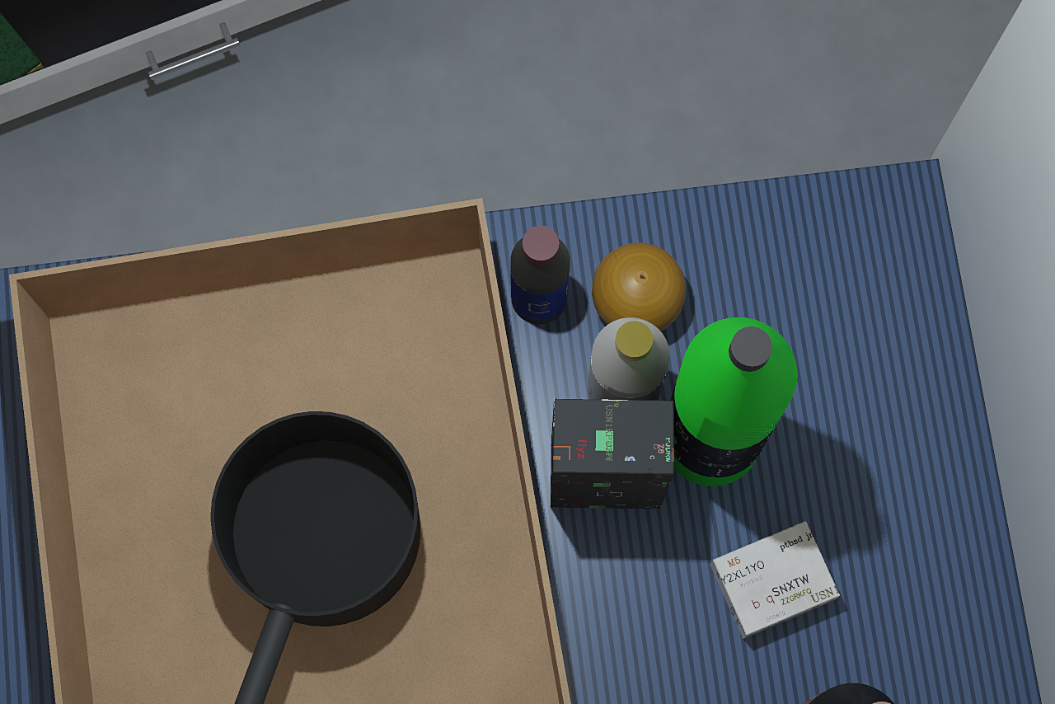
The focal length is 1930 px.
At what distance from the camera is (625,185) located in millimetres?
2493

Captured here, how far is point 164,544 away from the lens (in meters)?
1.67

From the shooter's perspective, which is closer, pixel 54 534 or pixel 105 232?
pixel 54 534

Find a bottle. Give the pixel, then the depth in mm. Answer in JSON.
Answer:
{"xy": [539, 276], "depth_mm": 1606}

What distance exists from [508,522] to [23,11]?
1130 millimetres

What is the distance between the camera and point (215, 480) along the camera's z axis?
1687mm

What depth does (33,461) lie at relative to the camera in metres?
1.57

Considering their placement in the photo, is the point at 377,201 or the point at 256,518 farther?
the point at 377,201

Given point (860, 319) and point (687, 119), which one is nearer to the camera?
point (860, 319)

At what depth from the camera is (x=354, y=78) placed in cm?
253.0

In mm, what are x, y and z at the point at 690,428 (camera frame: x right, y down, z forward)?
(129, 60, 1531)

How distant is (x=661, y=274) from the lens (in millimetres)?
1661

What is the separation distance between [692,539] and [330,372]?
0.35 meters

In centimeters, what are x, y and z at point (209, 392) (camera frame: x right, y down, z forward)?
(-28.1, 3.6, 170.7)

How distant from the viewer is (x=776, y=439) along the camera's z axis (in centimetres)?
170.0

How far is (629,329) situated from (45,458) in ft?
1.64

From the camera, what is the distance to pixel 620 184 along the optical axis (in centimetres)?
249.3

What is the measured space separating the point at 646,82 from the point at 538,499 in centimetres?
98.2
